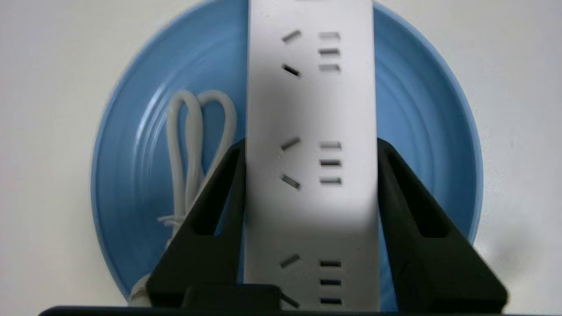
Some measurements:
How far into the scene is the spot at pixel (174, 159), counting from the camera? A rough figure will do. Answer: 17 cm
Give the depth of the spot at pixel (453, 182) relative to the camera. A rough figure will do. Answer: 14 cm
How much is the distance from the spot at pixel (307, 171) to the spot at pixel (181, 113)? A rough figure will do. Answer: 11 cm
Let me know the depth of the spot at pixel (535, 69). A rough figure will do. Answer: 15 cm
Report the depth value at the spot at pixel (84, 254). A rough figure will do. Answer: 19 cm
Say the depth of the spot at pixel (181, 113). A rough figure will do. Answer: 18 cm
